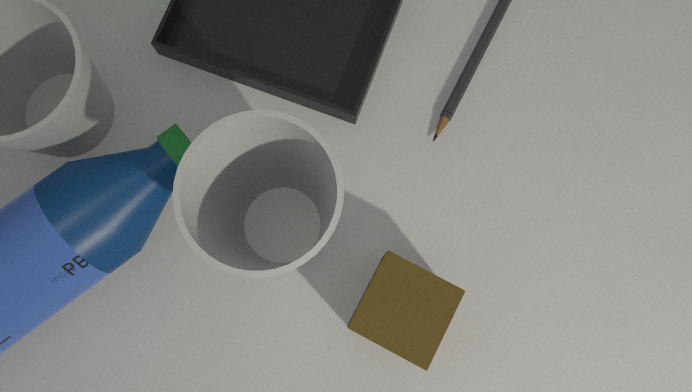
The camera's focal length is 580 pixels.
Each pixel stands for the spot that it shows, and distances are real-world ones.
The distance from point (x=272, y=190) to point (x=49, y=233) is 0.125 metres.
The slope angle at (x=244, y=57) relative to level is 0 deg.
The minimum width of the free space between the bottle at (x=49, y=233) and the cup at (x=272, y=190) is 0.021 metres.
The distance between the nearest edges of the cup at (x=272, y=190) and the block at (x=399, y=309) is 0.032 metres.
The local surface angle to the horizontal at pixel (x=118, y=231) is 54 deg.
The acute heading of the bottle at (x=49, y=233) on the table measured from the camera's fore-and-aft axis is 51 deg.
